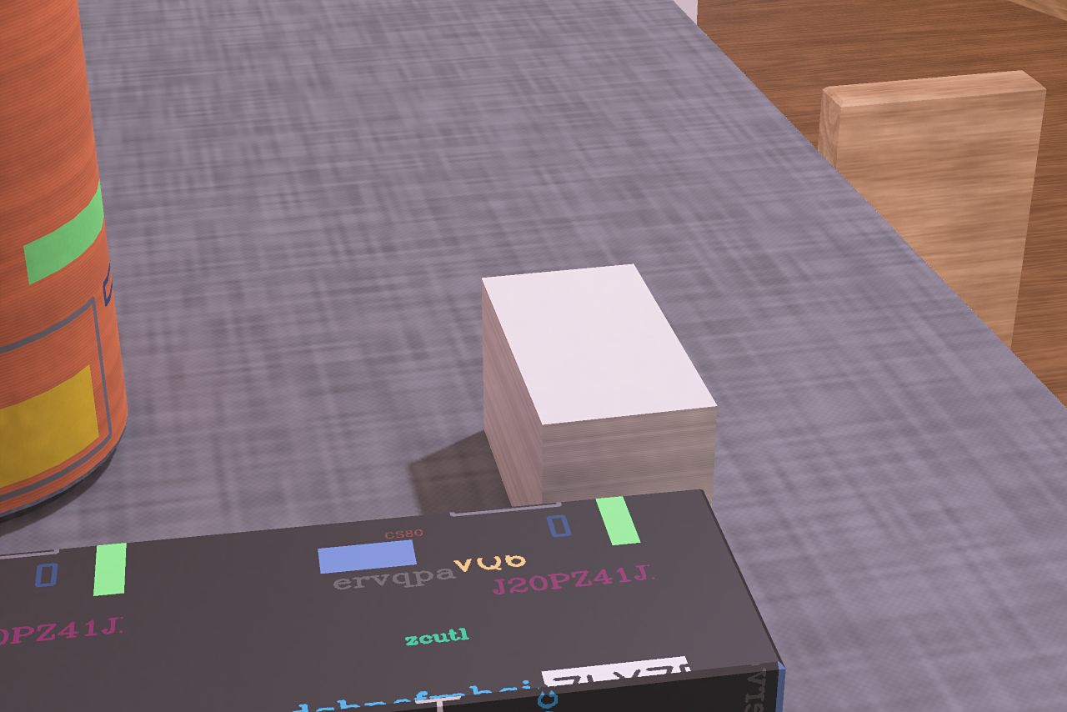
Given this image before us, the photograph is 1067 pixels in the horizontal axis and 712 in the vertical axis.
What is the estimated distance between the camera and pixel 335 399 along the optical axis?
403mm

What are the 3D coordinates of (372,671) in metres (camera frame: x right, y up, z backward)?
(-0.023, -0.045, -0.260)

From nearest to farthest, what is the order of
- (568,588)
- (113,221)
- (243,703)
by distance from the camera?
1. (243,703)
2. (568,588)
3. (113,221)

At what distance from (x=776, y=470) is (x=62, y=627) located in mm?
161

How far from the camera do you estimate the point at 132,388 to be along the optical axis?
40.7cm

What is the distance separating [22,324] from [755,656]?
0.157m

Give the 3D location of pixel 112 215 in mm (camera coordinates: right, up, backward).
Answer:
(-112, 37, -489)

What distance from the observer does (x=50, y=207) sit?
340mm

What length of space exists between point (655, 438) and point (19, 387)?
120 mm

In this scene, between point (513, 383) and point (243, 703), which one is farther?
point (513, 383)

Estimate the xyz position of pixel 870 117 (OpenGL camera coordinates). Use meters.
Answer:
(0.314, 0.222, -1.718)

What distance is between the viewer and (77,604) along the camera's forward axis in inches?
10.80

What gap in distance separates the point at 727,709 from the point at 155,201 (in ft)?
0.928

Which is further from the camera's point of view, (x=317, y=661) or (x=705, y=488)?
(x=705, y=488)

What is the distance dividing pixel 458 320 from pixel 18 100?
5.38 inches

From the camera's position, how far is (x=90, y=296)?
35.8cm

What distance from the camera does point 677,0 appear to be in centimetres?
160.0

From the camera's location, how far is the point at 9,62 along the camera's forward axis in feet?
1.057

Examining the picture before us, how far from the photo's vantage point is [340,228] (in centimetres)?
48.2

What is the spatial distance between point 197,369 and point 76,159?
0.080m

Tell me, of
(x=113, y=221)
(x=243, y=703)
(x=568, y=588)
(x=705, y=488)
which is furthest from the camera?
(x=113, y=221)

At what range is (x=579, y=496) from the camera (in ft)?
1.088

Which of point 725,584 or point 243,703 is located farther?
point 725,584
